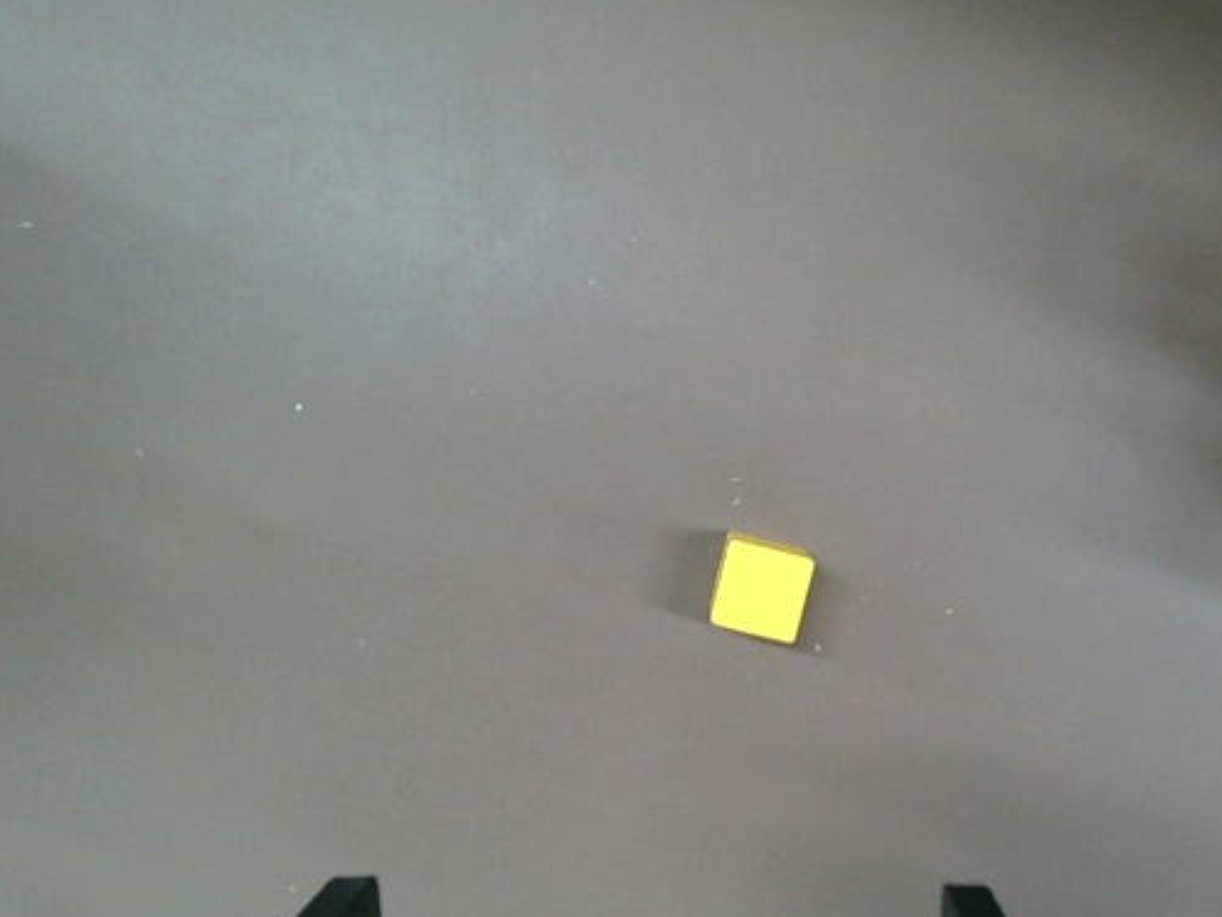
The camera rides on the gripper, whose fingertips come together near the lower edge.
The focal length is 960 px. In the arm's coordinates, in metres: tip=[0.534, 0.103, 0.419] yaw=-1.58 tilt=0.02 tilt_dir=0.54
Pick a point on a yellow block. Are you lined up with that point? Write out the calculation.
Yellow block: pixel (762, 580)
Spot straight below the gripper: (715, 602)
Error right in the image ≈ 0.027 m
Error up in the image ≈ 0.013 m
Image right, in the arm's axes = (cos(yaw), sin(yaw)) = (cos(-1.58), sin(-1.58)) = (-0.009, -1.000)
Image up, in the arm's axes = (-sin(yaw), cos(yaw)) = (1.000, -0.009)
Move = error right · image right + error up · image up = 0.027 · (-0.009, -1.000) + 0.013 · (1.000, -0.009) = (0.013, -0.027) m
Goal = tip + move = (0.534, 0.103) + (0.013, -0.027) = (0.547, 0.076) m
Distance to move = √(0.013² + (-0.027)²) = 0.030 m
Lined up (within 0.02 m)? 0.030 ≥ 0.02, so no
